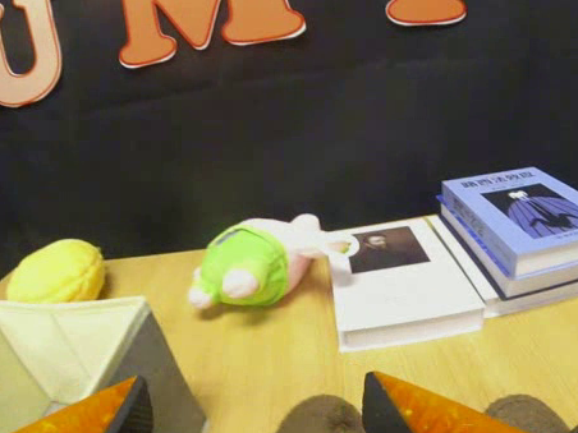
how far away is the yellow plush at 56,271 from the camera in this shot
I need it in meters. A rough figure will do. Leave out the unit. 0.55
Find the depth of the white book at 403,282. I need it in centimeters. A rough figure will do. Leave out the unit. 47
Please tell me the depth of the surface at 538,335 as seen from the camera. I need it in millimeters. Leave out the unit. 372
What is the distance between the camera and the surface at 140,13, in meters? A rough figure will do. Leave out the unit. 0.67
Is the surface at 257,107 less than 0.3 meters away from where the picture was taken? No.
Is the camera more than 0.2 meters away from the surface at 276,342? Yes.
